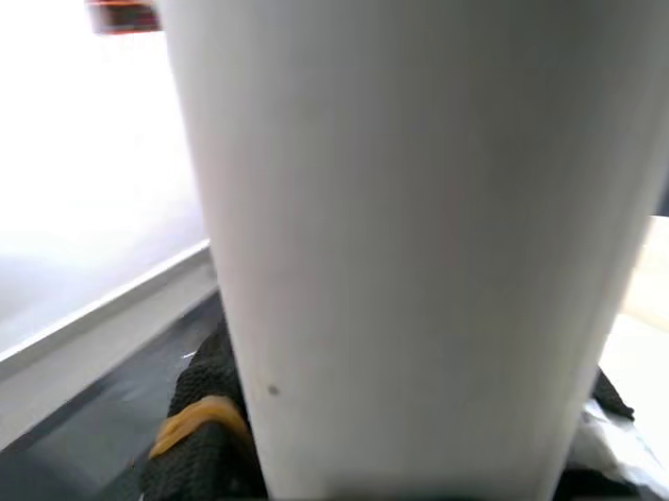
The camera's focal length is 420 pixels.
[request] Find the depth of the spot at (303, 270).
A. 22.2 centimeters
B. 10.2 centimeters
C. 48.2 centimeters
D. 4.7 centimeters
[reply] D.
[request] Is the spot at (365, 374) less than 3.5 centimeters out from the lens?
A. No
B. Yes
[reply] A.
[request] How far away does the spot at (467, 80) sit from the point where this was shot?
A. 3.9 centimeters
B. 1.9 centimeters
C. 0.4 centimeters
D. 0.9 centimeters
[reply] A.
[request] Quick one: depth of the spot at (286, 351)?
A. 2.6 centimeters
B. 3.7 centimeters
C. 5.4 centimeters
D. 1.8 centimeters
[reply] C.
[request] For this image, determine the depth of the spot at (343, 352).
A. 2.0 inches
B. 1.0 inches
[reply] A.
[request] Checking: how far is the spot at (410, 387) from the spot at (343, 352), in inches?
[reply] 0.4 inches
